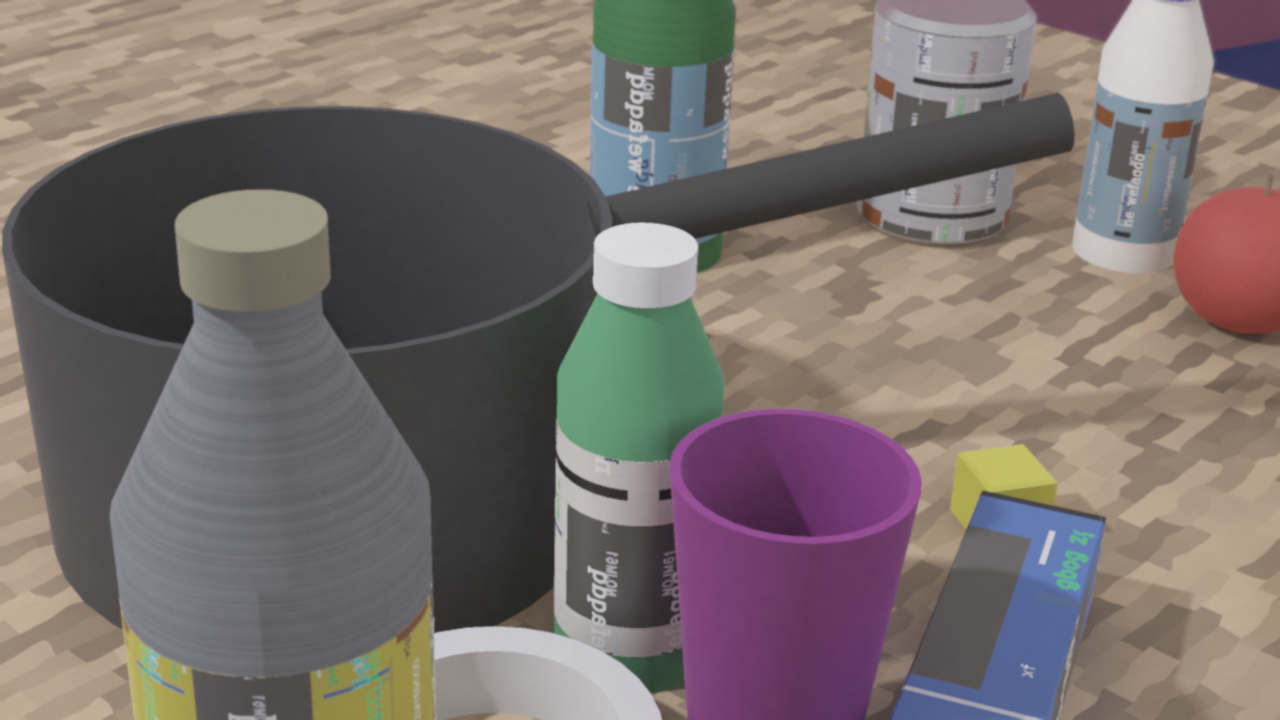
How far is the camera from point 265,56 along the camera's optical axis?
109.6cm

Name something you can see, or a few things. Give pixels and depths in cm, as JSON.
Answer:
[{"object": "can", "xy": [938, 82], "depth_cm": 85.2}]

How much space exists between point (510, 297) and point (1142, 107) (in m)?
0.310

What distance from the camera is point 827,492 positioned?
552mm

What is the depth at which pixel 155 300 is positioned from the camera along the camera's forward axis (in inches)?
28.10

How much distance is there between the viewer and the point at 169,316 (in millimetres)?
721

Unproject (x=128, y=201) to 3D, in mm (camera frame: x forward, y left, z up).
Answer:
(689, 188, 58)

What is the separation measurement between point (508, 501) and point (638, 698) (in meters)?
0.084

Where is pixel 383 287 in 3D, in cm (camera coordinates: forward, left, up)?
(74.8, 10.2, 2.9)

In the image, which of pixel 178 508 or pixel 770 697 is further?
pixel 770 697

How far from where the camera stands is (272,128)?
0.713m

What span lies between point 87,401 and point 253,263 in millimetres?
229

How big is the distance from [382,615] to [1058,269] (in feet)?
1.806

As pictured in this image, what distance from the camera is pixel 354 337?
759mm

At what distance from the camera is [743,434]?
545 millimetres

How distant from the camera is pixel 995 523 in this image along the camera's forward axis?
2.029 feet

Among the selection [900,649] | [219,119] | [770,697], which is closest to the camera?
[770,697]

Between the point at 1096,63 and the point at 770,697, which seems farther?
the point at 1096,63
